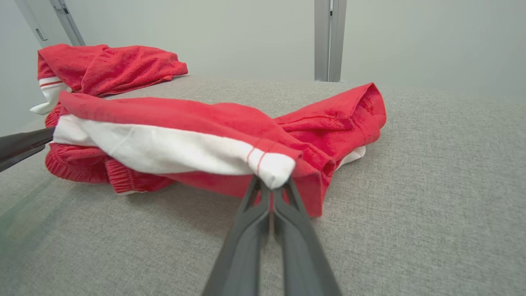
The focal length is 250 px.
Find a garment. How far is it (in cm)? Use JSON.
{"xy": [139, 144], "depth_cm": 13.6}
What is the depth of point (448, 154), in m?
0.213
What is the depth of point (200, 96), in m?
0.375
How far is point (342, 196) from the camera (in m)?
0.192
